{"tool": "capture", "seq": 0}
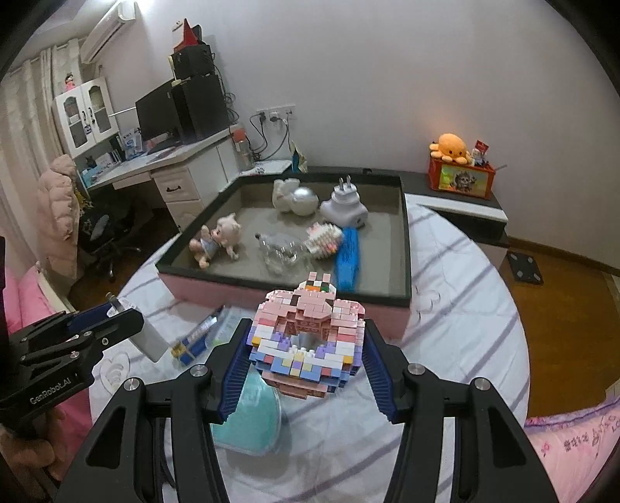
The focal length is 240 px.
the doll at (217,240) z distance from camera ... 30.3 cm
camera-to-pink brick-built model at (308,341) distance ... 19.3 cm
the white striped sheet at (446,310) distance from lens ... 21.2 cm
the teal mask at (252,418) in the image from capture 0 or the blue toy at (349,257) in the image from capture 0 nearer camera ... the teal mask
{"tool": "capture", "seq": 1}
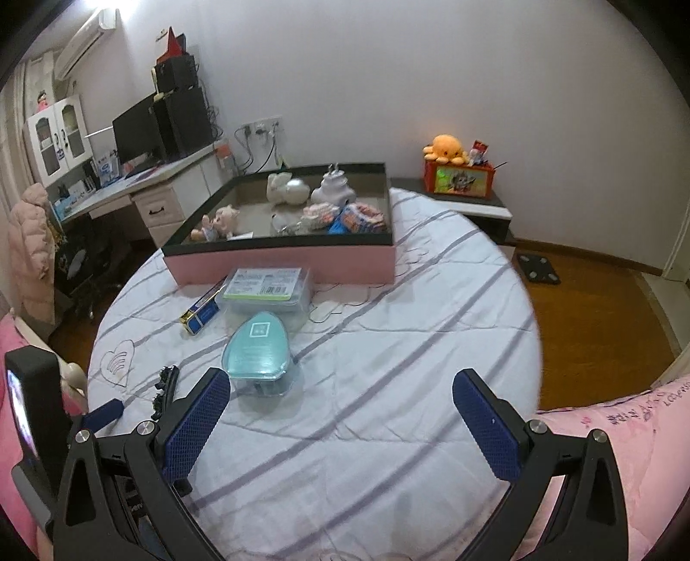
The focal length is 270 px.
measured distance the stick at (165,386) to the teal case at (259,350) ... 10.2 cm
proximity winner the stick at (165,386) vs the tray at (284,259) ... the stick
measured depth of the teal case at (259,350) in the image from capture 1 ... 19.2 cm
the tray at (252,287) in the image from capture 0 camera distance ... 20.9 cm
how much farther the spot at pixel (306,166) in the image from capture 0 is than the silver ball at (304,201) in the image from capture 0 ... 81.9 cm
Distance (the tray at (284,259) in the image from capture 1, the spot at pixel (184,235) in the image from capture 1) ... 17.3 cm
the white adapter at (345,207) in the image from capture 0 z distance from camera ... 30.2 cm
